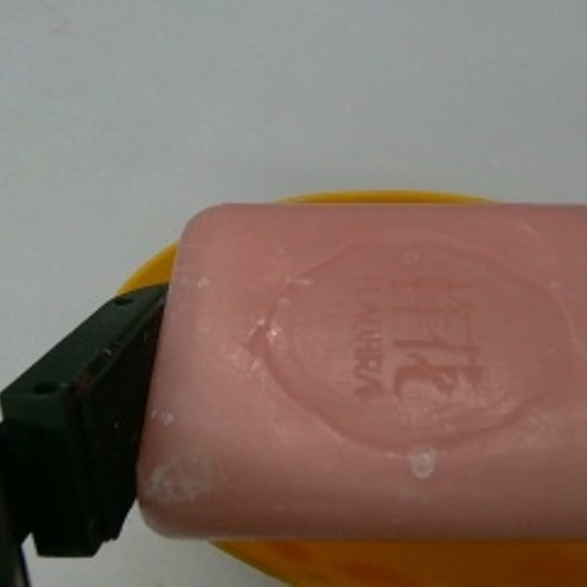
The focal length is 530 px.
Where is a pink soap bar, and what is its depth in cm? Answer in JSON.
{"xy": [414, 385], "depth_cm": 7.2}
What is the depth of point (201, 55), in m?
0.216
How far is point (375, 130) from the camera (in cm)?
18.8
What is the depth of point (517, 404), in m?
0.071
